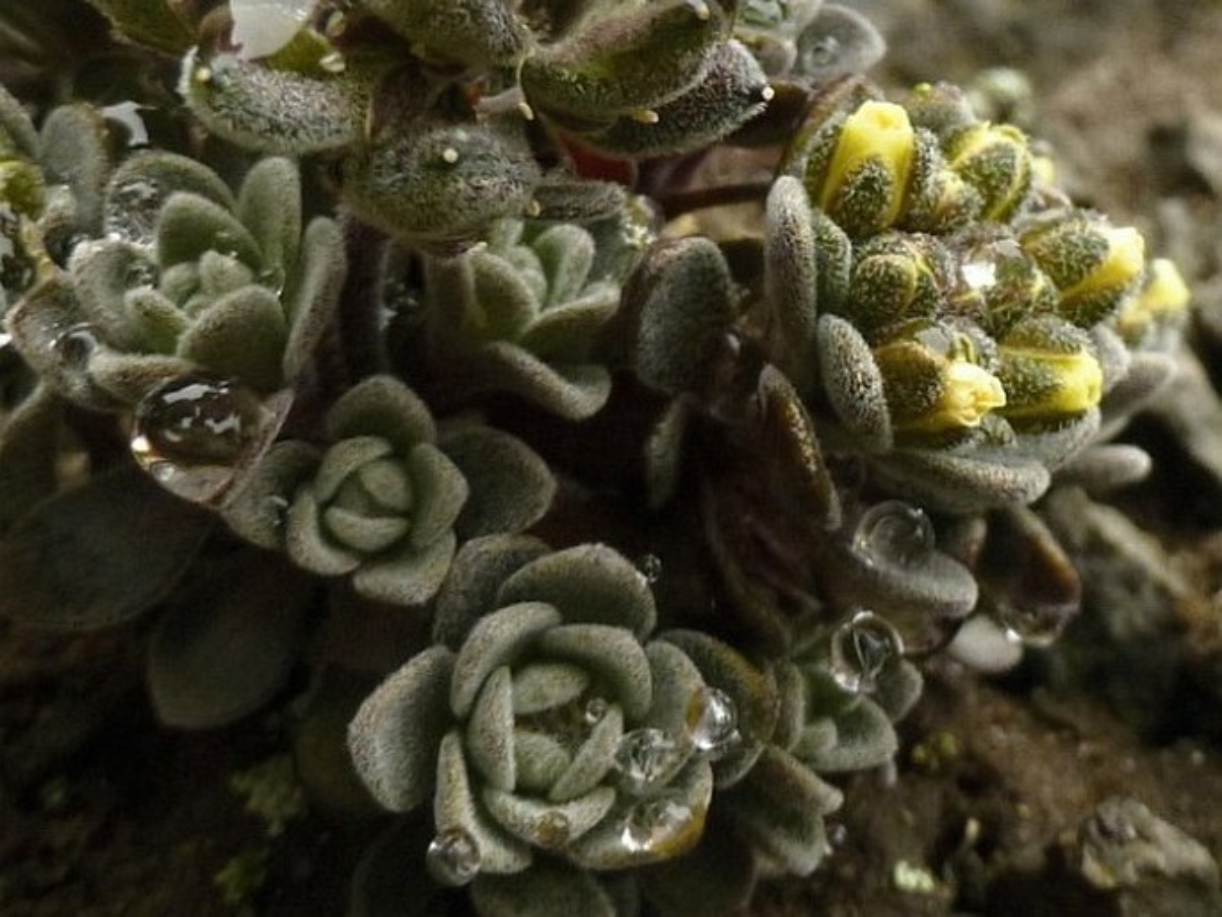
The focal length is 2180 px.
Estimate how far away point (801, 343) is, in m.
0.08
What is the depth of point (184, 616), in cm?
8.4
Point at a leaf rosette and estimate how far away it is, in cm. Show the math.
Position in the image: (546, 716)
Edges: (404, 666), (710, 776)
Size in the image = sqrt((710 - 404)**2 + (776 - 666)**2) = 325 px
Actual size ~ 1.2 cm
Depth = focal length * actual size / size in the image = 2180 * 1.2 / 325 = 8.0 cm
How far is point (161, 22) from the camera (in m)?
0.08
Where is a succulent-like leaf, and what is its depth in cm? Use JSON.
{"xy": [791, 279], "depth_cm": 7.9}
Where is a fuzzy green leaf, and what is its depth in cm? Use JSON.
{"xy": [404, 730], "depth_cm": 7.7}
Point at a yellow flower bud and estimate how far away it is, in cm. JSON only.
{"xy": [866, 168], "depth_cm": 8.0}
